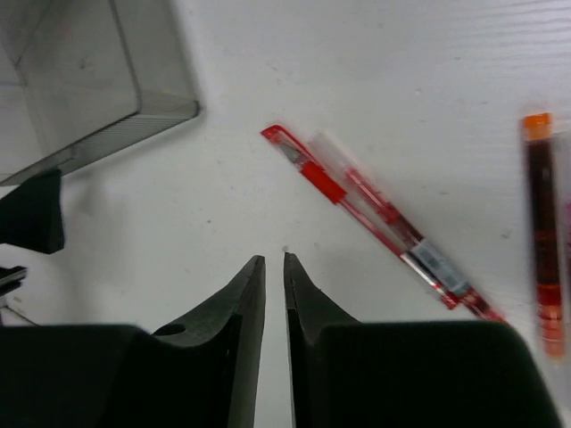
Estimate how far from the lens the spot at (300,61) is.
around 0.203 m
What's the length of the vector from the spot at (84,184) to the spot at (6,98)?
around 0.158 m
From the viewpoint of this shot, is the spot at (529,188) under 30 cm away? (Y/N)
Y
